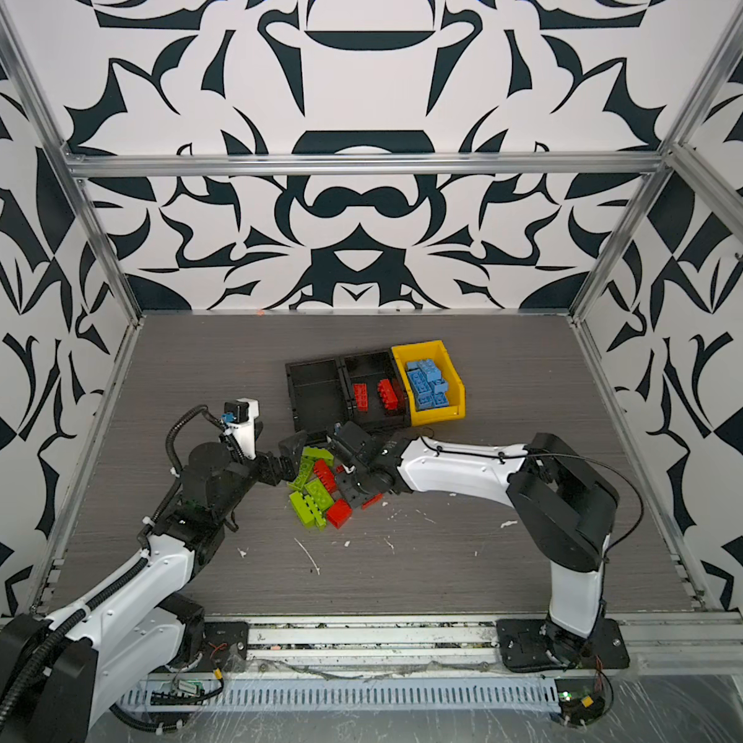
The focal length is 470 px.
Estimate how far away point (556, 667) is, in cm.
73.4
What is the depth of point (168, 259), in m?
1.153
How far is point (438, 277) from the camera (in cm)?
122.0
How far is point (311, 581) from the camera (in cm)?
82.6
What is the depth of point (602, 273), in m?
1.174
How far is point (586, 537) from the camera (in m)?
0.491
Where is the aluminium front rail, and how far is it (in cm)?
(251, 646), 76.5 cm
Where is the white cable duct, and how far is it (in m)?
(283, 695), 0.716 m
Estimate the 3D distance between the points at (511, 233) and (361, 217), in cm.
36.3
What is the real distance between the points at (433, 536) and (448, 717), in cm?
27.3
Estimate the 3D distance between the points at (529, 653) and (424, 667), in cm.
16.8
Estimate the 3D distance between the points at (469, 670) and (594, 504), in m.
0.405
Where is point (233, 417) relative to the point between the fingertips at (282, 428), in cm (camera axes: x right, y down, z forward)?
-6.0, -3.5, -12.1
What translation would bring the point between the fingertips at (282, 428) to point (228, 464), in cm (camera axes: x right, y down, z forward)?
-5.1, 2.2, -19.3
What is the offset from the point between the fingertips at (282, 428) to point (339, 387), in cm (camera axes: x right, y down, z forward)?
10.4, -6.5, 16.9
